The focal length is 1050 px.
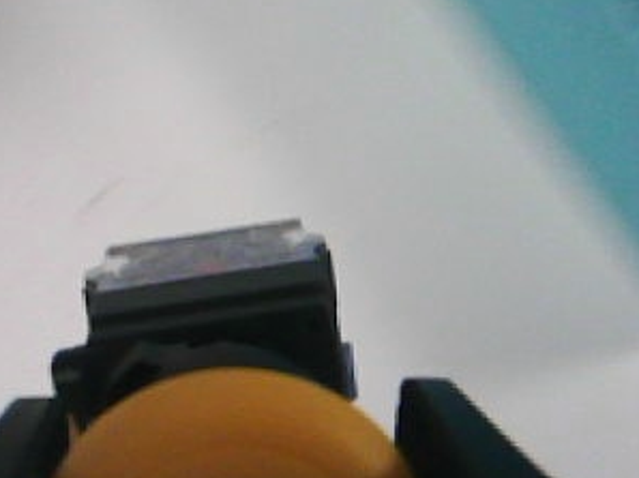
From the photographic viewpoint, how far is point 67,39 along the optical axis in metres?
0.397

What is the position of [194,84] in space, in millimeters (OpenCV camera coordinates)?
(-49, -60, 407)

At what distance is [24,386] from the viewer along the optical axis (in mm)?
378

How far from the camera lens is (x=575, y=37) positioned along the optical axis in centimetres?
36.9

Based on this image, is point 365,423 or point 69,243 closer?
point 365,423

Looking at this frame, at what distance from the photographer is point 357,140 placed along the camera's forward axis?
0.420 metres

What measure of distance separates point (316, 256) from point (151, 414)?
52mm

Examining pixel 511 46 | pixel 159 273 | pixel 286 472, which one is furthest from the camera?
pixel 511 46

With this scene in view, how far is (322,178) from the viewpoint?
1.361ft

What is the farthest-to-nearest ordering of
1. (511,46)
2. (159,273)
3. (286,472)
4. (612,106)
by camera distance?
(511,46) > (612,106) > (159,273) > (286,472)

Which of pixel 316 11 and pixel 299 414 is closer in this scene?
pixel 299 414

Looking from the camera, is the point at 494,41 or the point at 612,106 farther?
the point at 494,41

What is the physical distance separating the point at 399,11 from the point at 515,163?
7.8cm

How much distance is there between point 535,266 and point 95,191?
178mm

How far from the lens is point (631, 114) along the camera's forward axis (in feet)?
1.220

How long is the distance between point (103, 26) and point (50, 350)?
0.125 metres

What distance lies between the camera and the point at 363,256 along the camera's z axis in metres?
0.415

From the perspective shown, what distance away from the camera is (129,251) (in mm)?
169

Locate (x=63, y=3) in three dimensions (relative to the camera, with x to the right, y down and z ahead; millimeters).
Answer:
(-99, -91, 398)

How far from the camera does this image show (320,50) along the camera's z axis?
16.56 inches

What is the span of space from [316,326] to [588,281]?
1.030 ft

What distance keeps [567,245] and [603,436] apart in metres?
0.077

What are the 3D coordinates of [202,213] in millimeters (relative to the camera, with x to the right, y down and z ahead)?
(-45, -10, 402)
